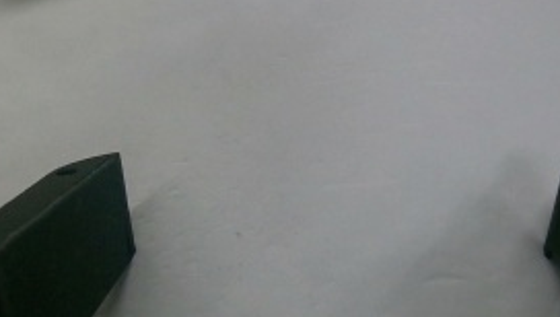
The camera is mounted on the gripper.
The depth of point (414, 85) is 4.6 in.
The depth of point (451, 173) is 4.1 in.
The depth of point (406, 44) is 4.8 in.
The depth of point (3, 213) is 2.7 in.
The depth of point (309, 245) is 3.8 in.
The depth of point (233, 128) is 4.4 in.
